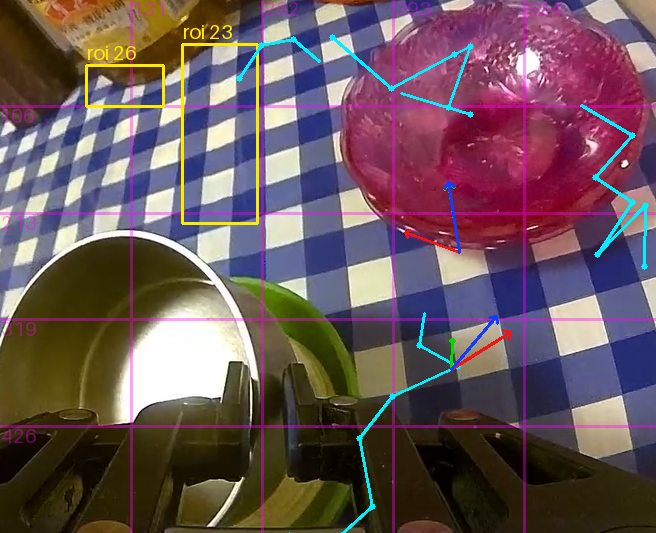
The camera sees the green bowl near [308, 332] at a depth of 22.8 centimeters.
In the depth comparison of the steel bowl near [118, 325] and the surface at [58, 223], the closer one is the steel bowl near [118, 325].
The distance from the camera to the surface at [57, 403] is 17.8 centimeters.
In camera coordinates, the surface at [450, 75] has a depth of 34.8 centimeters.
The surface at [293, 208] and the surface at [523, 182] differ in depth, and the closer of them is the surface at [523, 182].
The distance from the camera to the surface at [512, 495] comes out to 6.6 centimeters.
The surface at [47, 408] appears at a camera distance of 17.4 centimeters.
